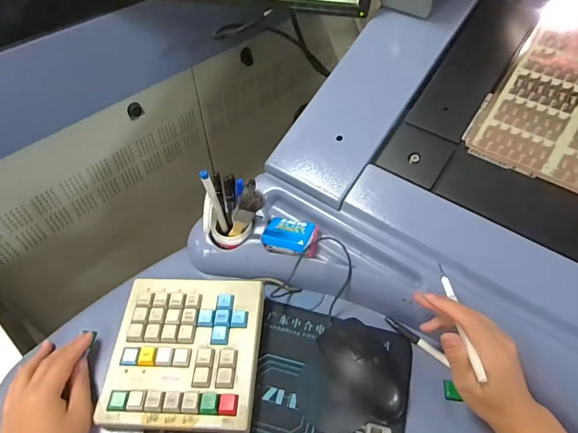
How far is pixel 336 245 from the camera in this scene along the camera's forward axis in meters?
0.504

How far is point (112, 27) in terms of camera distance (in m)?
0.697

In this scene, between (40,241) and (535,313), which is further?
(40,241)

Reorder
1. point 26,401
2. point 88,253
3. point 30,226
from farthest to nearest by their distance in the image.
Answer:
point 88,253
point 30,226
point 26,401

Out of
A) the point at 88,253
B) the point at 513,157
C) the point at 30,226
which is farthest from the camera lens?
the point at 88,253

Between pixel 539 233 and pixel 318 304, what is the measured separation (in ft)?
0.880

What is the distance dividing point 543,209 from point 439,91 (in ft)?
0.656

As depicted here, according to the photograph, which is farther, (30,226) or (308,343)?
(30,226)

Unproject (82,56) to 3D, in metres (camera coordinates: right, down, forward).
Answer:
(-0.359, -0.279, 0.696)

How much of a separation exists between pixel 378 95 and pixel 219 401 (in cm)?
42.7

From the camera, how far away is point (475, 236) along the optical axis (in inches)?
17.77

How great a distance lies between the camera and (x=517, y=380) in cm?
36.3

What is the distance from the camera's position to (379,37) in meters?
0.574

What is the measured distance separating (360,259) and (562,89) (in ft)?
1.089

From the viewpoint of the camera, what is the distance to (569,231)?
0.437 m

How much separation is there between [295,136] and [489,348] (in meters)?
0.353

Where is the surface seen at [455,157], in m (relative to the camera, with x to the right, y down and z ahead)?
(0.208, -0.074, 0.492)

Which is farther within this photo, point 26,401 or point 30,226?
point 30,226

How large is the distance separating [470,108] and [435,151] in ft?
0.247

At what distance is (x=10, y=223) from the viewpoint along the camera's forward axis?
0.807 m

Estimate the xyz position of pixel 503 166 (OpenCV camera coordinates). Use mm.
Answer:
(257, -59, 470)

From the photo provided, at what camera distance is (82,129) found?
0.984m

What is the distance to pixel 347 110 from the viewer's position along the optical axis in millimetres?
553
